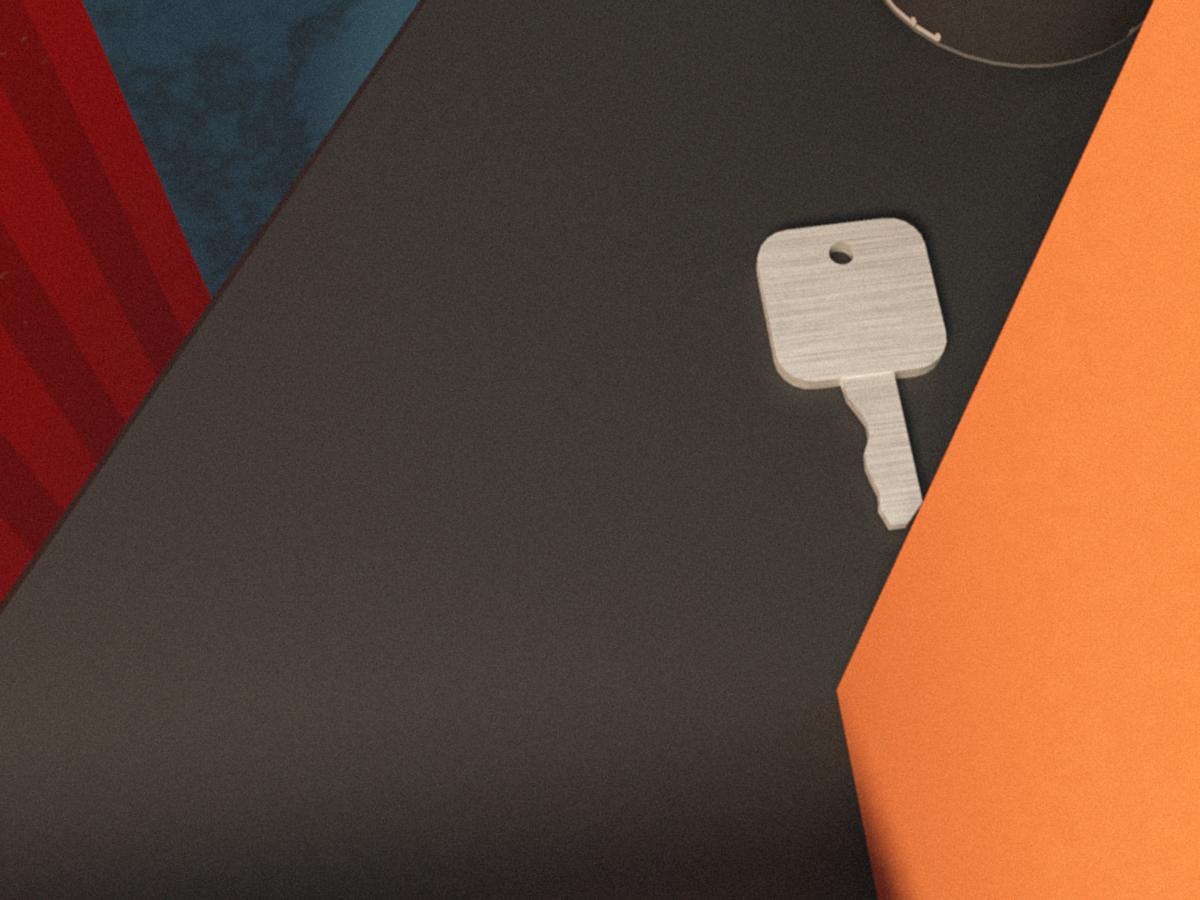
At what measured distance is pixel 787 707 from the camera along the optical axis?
24.9 centimetres

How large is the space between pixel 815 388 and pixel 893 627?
2.73 inches

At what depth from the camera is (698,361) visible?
270mm

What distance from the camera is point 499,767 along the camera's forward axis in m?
0.25

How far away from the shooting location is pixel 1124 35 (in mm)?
286

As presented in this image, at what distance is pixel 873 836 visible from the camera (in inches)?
9.30

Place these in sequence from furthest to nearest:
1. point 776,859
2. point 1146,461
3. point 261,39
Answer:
1. point 261,39
2. point 776,859
3. point 1146,461

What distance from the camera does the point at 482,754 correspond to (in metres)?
0.25

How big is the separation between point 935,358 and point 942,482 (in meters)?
0.10

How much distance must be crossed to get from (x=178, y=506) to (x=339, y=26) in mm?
1068

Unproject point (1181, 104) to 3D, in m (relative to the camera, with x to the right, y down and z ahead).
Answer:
(0.034, -0.020, 0.104)

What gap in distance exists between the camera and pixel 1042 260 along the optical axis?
0.439ft

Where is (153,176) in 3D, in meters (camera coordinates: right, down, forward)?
(-0.204, -0.125, 0.808)

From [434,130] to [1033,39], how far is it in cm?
9.7

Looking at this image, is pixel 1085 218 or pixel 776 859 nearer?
pixel 1085 218

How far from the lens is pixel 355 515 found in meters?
0.26

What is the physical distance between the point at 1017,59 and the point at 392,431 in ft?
0.38

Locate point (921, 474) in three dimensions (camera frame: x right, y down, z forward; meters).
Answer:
(0.048, 0.004, 0.263)

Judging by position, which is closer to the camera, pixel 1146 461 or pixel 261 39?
pixel 1146 461

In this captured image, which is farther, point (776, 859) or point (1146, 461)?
point (776, 859)

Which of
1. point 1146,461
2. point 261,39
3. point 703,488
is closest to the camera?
point 1146,461

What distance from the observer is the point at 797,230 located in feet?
0.91
